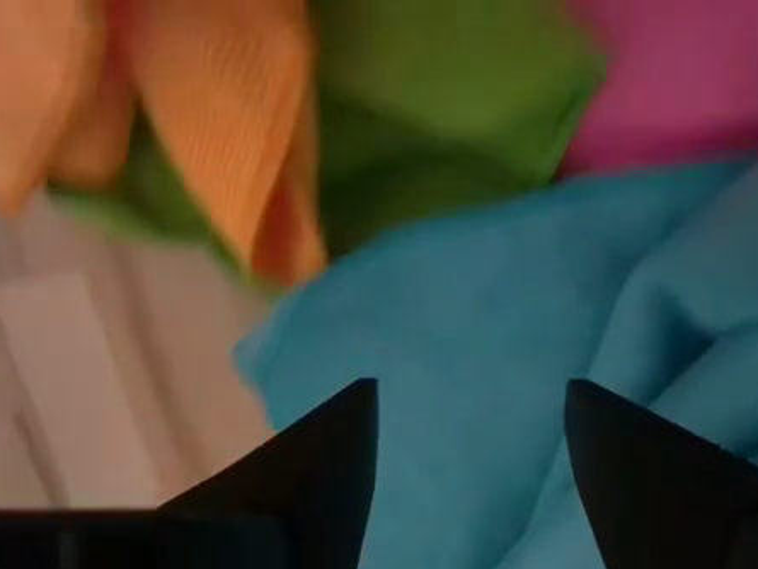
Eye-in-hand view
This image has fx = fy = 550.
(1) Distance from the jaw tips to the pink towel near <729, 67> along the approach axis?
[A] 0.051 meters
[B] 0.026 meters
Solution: [A] 0.051 meters
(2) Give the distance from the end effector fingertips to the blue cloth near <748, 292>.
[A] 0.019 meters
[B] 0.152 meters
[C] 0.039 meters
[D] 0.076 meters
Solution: [D] 0.076 meters
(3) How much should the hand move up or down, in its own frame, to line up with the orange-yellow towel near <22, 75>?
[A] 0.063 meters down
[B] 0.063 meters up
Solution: [B] 0.063 meters up
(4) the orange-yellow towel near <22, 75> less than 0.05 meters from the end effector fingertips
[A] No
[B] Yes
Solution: [A] No
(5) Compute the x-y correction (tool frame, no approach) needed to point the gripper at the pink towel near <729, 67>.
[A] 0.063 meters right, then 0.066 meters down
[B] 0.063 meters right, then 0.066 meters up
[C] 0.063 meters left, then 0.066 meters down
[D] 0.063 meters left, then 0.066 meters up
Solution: [B] 0.063 meters right, then 0.066 meters up
